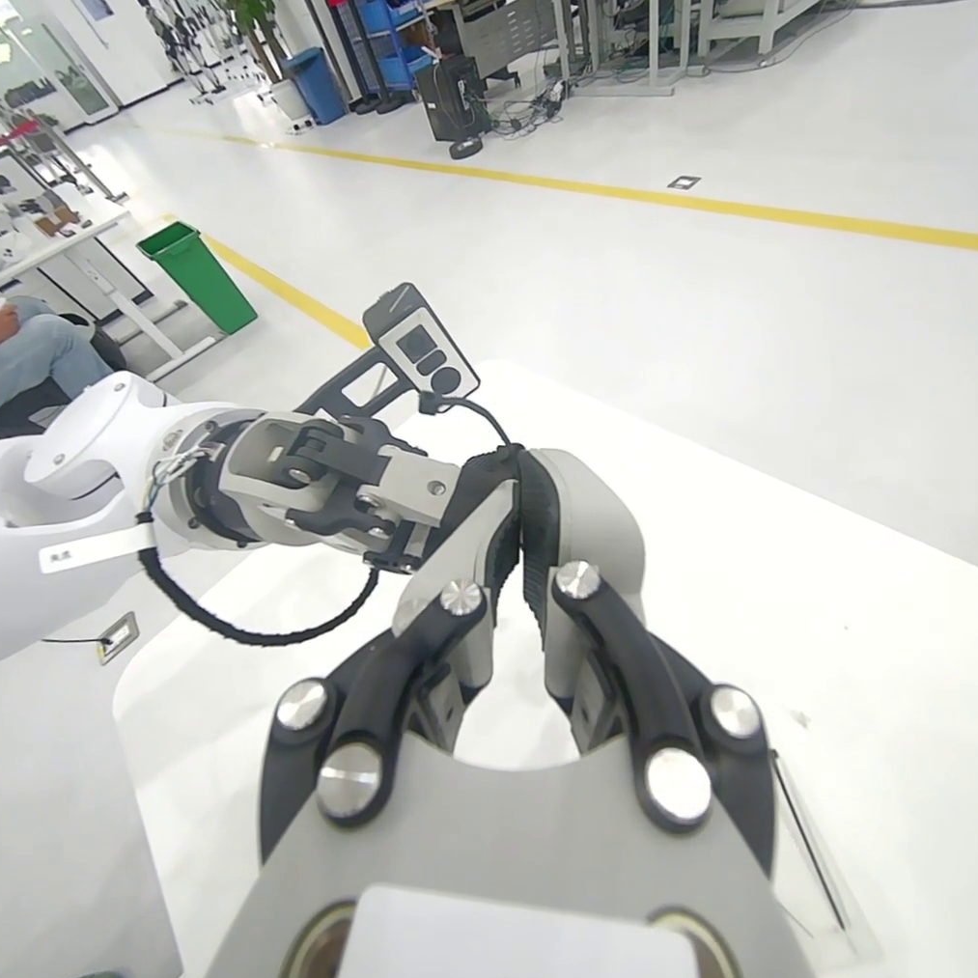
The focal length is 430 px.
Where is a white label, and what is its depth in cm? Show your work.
Position in the image: (423, 954)
Endpoints: (345, 952), (693, 952)
Size in the image = 693 - 345 = 348 px
Actual size ≈ 3.5 cm
Depth = focal length · actual size / size in the image = 430 · 3.5 / 348 = 4.3 cm
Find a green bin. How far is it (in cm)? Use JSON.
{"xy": [178, 249], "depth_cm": 206.8}
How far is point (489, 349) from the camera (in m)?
1.791
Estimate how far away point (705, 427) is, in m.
1.311
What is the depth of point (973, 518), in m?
0.984
